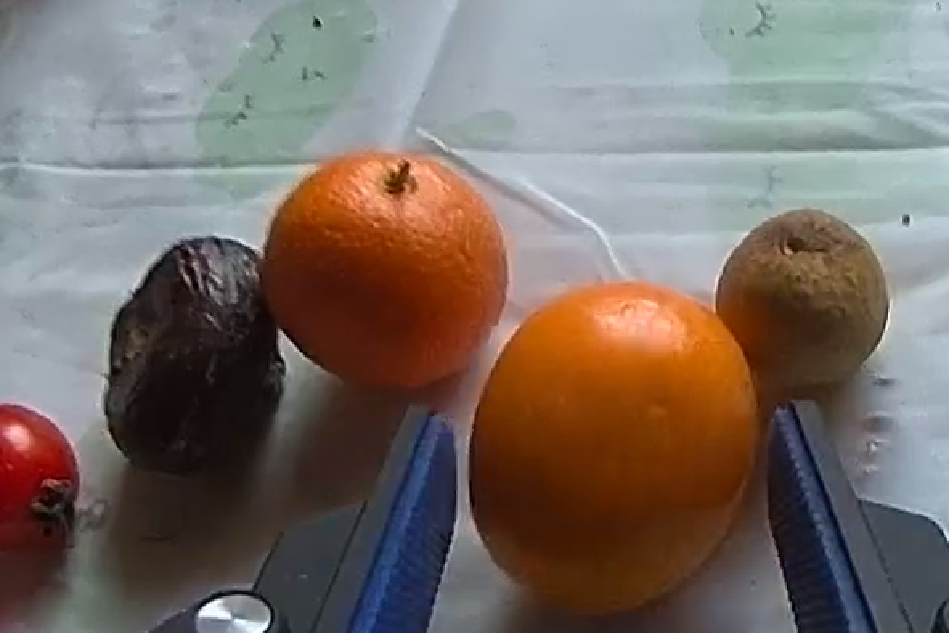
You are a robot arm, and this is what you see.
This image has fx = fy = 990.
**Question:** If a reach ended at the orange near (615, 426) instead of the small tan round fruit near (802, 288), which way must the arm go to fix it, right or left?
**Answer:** Right

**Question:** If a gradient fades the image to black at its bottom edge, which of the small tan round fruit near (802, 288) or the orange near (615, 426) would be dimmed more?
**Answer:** The orange

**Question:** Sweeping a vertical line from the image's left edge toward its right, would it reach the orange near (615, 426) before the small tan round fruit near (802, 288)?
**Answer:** Yes

